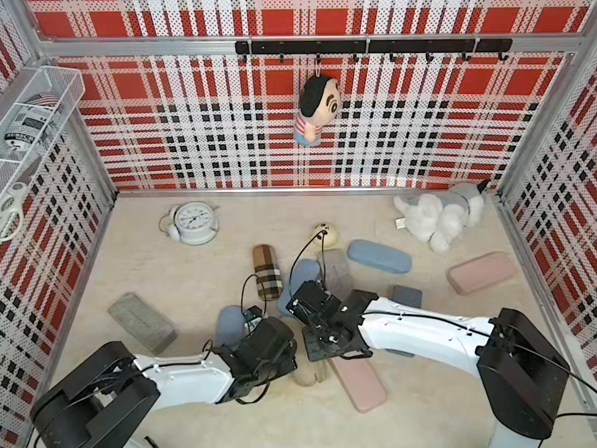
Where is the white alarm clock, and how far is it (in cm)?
(195, 224), 110.7 cm
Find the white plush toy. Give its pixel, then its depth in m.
(435, 222), 1.067 m
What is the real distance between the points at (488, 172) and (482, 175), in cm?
2.0
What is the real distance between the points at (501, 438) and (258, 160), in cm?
90.2
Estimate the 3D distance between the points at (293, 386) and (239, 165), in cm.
65.5
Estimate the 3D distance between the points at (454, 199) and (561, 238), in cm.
26.9
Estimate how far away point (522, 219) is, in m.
1.201
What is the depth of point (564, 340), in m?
0.959
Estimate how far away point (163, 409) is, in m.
0.527
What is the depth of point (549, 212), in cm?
107.8
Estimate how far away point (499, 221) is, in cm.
117.9
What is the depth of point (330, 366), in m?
0.898
